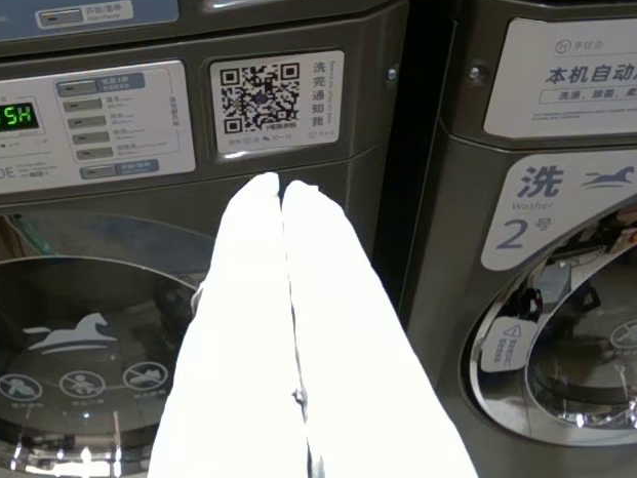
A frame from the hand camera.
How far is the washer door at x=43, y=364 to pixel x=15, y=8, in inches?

Best guess: 17.7 in.

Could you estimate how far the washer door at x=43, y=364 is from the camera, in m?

Roughly 0.738 m from the viewpoint.

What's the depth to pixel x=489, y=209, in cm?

That's 66.2 cm.

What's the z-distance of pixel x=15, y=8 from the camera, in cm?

It's about 42.5 cm away.

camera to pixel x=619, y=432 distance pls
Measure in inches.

The depth is 39.7 in.

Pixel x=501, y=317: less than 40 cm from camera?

No

